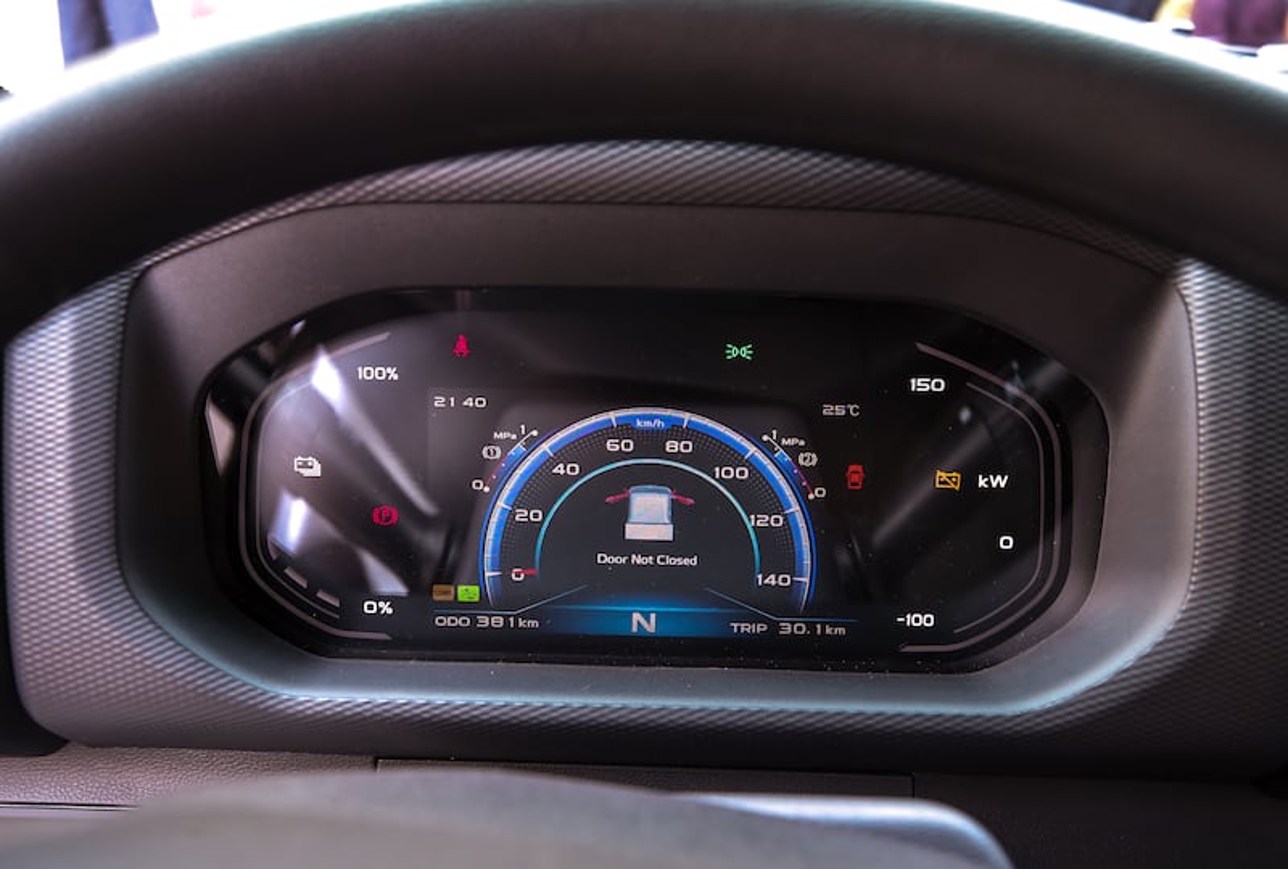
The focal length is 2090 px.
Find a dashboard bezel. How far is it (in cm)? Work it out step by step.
Position in the image: (673, 261)
Edge pixels: (126, 406), (1188, 430)
Apparent size = sqrt((1188 - 126)^2 + (430 - 406)^2) = 1062 px
Actual size ≈ 34.0 cm
Depth = focal length * actual size / apparent size = 2090 * 34.0 / 1062 = 66.9 cm
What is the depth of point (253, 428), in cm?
70.7
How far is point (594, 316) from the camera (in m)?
0.699
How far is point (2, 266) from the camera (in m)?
0.501
